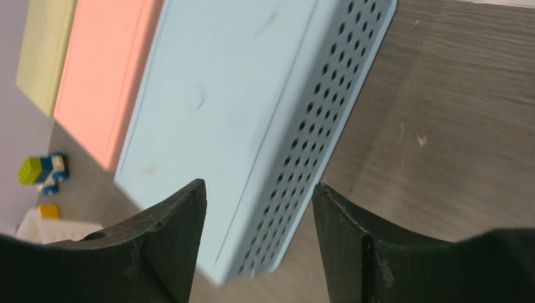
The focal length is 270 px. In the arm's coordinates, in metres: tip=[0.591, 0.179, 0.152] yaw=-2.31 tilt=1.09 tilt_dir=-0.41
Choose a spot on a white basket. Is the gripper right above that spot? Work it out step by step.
White basket: at (258, 64)
Going straight down, the gripper lands at: (292, 187)
Error right in the image ≈ -0.022 m
Error up in the image ≈ 0.091 m
Image right, in the arm's axes = (cos(yaw), sin(yaw)) = (cos(-2.31), sin(-2.31)) = (-0.674, -0.739)
Image up, in the arm's axes = (-sin(yaw), cos(yaw)) = (0.739, -0.674)
Move = error right × image right + error up × image up = -0.022 × (-0.674, -0.739) + 0.091 × (0.739, -0.674) = (0.082, -0.045) m
Target = tip + move = (0.591, 0.179) + (0.082, -0.045) = (0.673, 0.134) m
Distance to move = √(0.082² + (-0.045)²) = 0.094 m
Lined up (within 0.02 m)? 0.094 ≥ 0.02, so no
